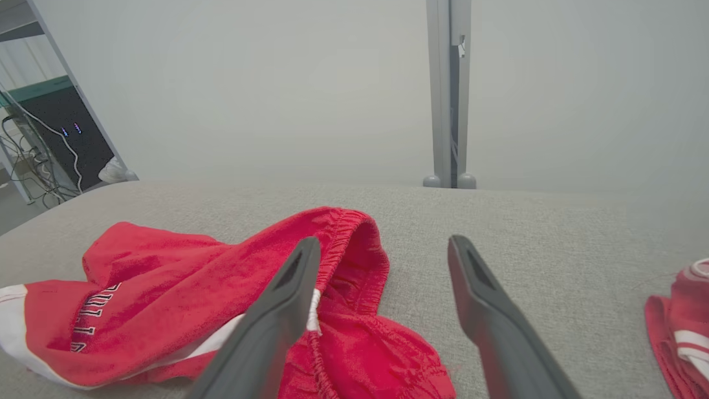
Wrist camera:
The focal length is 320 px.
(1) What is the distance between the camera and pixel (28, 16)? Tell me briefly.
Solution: It's roughly 38.0 inches from the lens.
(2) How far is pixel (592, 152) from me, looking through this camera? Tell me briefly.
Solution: Pixel (592, 152) sits about 21.8 inches away.
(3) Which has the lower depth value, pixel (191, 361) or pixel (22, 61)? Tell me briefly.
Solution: Pixel (191, 361) is nearer.
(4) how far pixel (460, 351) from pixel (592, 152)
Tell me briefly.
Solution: I get 21.5 inches.
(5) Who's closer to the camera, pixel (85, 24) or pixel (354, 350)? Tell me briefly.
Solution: That's pixel (354, 350).
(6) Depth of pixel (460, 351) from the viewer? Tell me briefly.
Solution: Its depth is about 7.6 inches.
